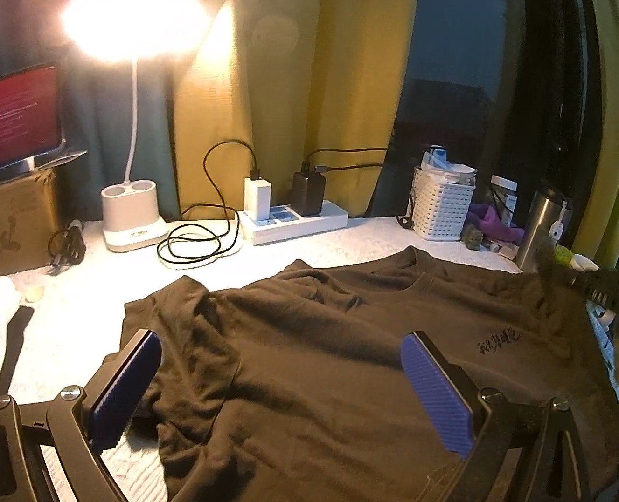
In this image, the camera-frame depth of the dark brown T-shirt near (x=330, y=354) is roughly 9.8 inches.
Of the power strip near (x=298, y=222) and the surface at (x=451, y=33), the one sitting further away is the surface at (x=451, y=33).
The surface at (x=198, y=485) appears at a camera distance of 4.7 inches.
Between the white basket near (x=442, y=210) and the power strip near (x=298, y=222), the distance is 10.2 inches.
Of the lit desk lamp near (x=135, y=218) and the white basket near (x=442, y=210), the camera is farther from the white basket.
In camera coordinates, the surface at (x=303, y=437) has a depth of 7.0 inches.
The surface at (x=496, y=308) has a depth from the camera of 12.5 inches.
